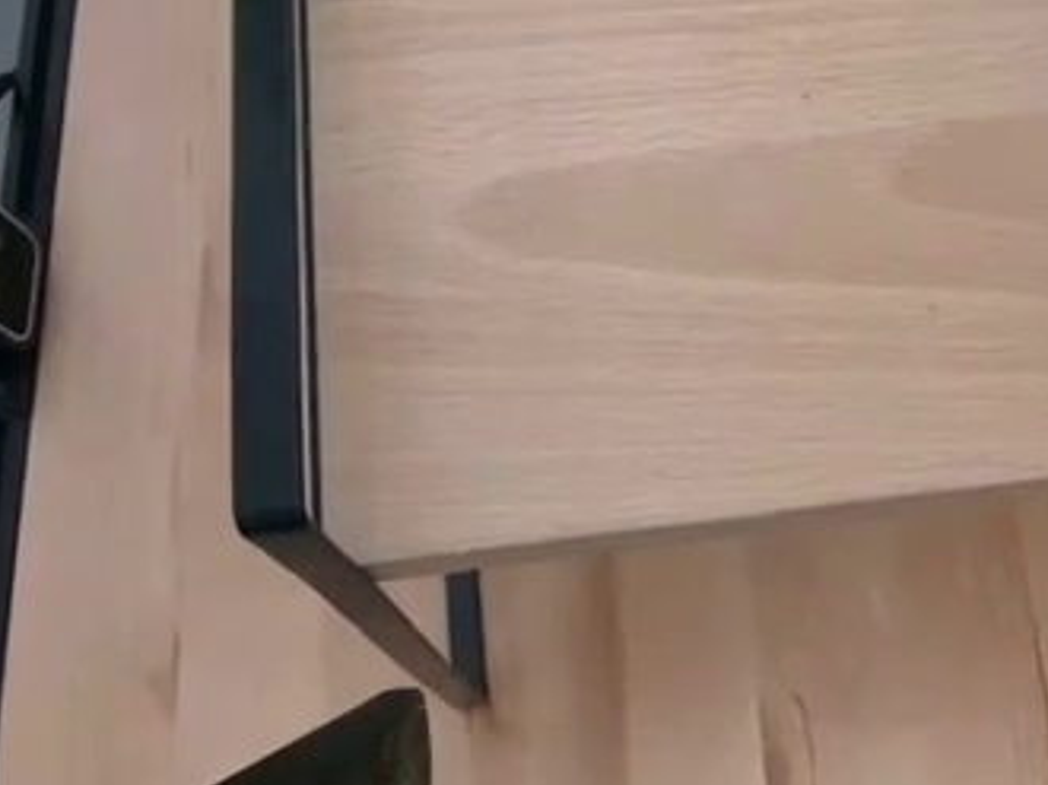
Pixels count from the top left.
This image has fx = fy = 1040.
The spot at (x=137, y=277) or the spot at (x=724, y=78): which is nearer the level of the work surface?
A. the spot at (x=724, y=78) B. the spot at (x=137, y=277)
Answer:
B. the spot at (x=137, y=277)
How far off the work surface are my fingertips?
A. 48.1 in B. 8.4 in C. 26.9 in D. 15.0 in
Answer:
B. 8.4 in
